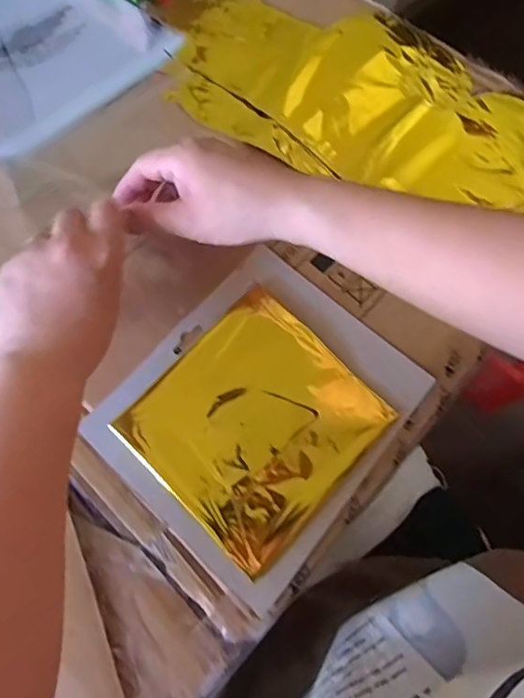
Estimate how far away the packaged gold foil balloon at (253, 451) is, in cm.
35.2
